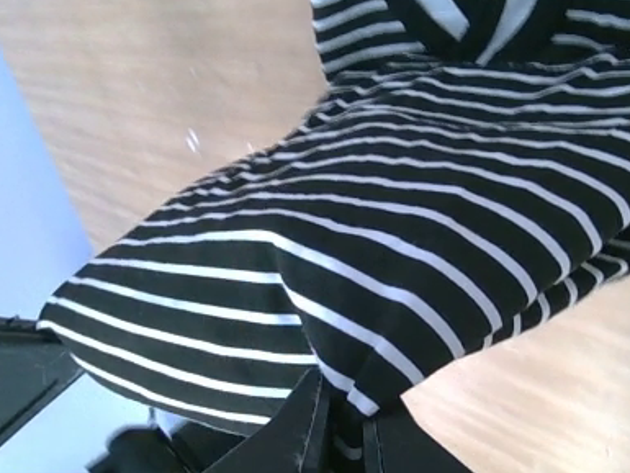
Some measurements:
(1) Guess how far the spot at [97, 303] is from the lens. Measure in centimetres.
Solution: 21.8
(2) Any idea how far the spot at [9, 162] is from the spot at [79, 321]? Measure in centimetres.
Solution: 60.2
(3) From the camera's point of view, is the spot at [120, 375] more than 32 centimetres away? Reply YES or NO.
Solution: NO
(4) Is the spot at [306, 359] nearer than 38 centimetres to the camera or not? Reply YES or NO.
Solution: YES
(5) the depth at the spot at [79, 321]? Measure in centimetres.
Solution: 22.4
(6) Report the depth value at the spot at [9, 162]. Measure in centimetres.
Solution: 75.3
